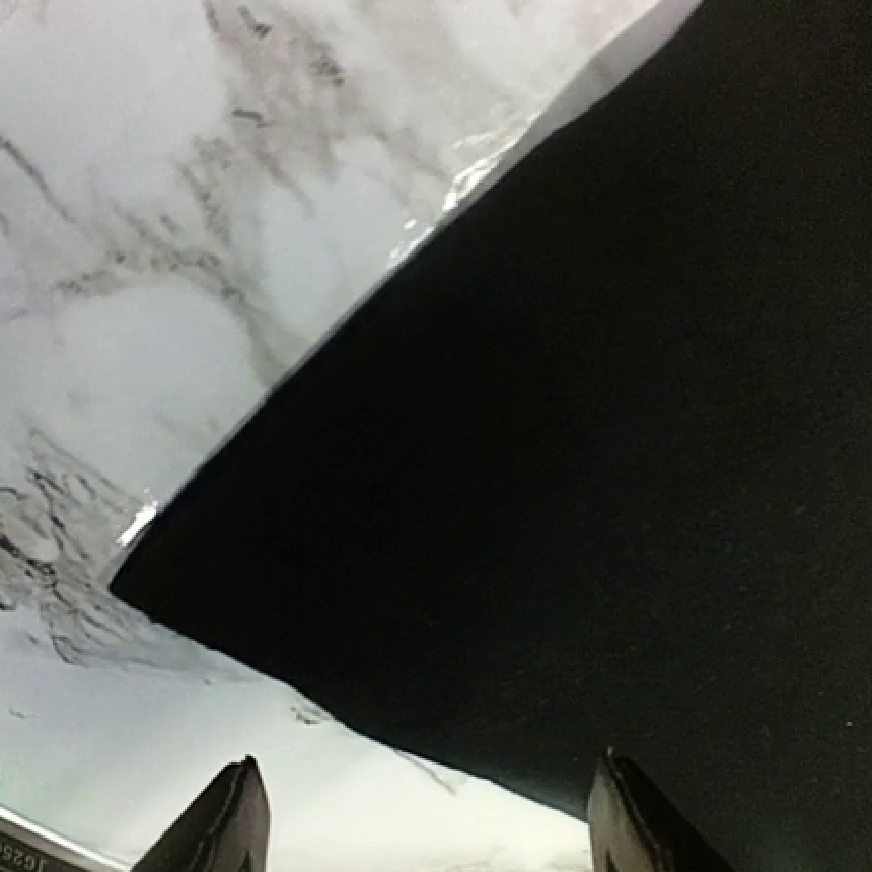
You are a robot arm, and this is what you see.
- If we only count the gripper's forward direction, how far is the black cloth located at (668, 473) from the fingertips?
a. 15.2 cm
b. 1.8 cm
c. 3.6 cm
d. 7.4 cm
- c. 3.6 cm
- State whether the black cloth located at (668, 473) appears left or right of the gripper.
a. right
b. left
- a. right
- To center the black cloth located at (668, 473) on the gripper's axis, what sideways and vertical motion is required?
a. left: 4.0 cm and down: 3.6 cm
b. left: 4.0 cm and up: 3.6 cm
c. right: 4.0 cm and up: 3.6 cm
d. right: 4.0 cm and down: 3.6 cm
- c. right: 4.0 cm and up: 3.6 cm
